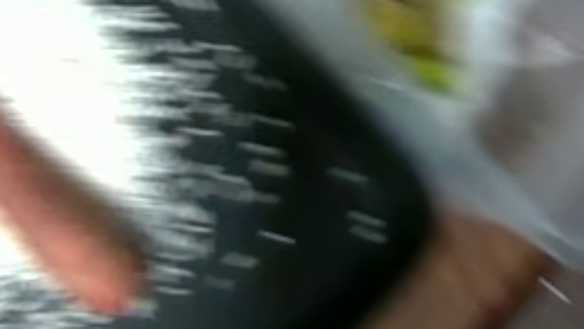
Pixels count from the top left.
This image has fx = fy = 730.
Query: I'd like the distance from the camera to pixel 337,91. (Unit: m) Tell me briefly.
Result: Close to 0.303 meters.
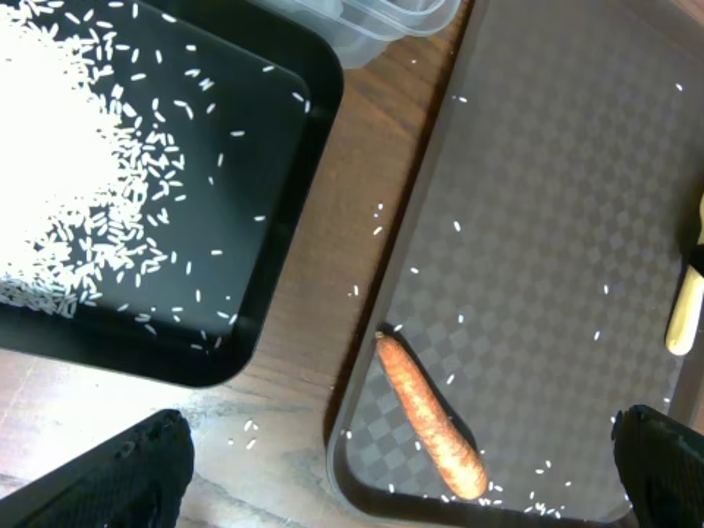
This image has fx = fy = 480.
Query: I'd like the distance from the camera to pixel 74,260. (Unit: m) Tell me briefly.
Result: Close to 0.256 meters.
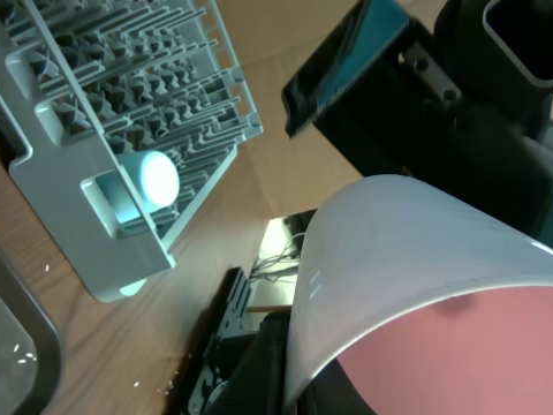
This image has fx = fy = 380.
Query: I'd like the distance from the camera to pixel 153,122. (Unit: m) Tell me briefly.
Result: Close to 0.554 meters.
